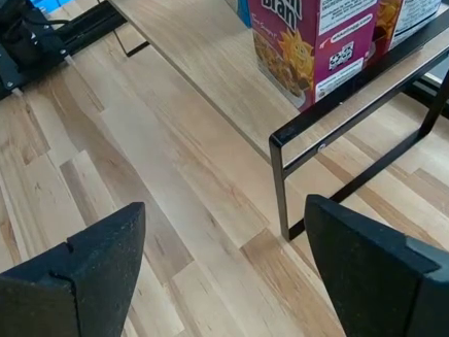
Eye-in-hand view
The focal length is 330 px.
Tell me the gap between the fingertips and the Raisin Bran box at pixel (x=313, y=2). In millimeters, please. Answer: 113 millimeters.
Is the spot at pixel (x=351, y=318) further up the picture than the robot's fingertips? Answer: No.
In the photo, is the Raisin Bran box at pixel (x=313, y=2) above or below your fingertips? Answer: Above.
